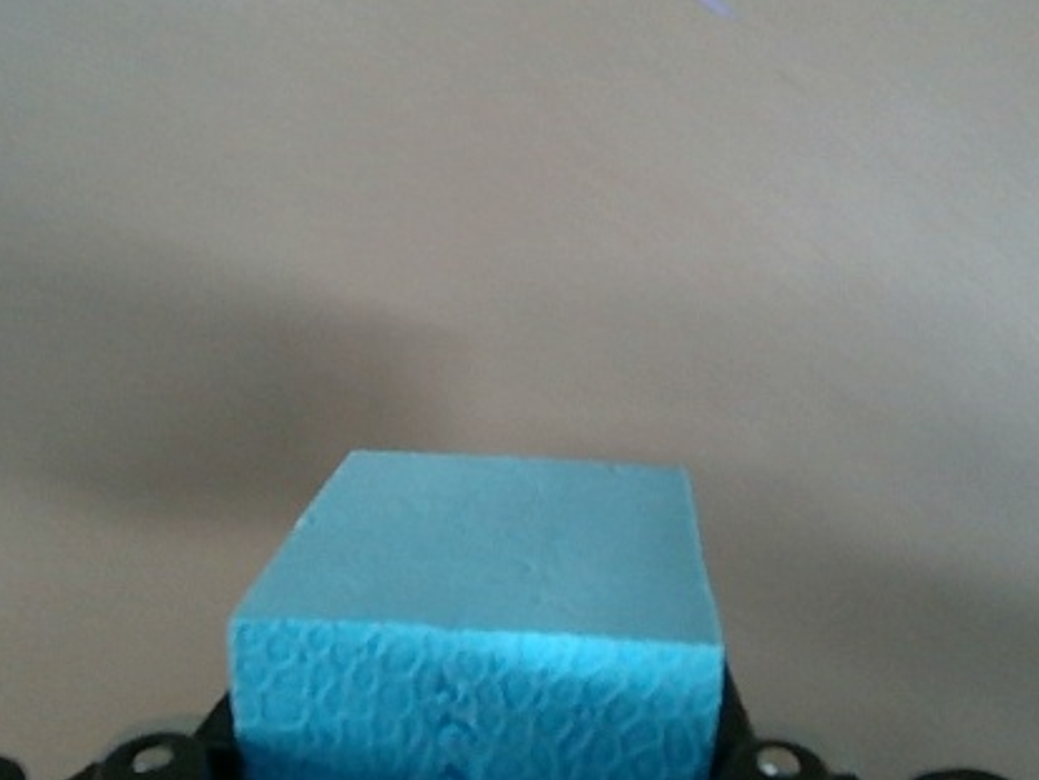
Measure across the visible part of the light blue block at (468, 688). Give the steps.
Real span: about 5.8 cm
Edge pixels: (232, 688), (720, 688)
Apparent span = 720 - 232 = 488 px
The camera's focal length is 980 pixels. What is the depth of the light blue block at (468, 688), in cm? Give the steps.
Distance from the camera = focal length * real span / apparent span = 980 * 5.8 / 488 = 11.6 cm
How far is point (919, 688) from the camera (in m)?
0.30
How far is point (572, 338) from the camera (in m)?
0.27
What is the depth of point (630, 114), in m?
0.25
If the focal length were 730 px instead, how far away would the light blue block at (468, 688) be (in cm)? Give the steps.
Distance from the camera = focal length * real span / apparent span = 730 * 5.8 / 488 = 8.7 cm
